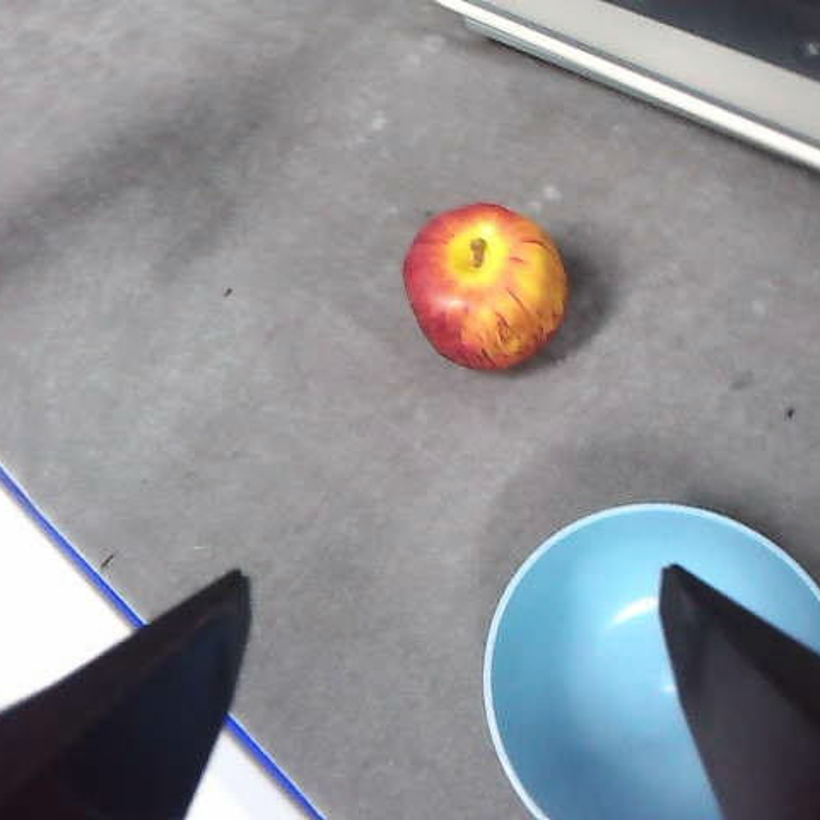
Jaw opening for the apple, in m?
0.068 m.
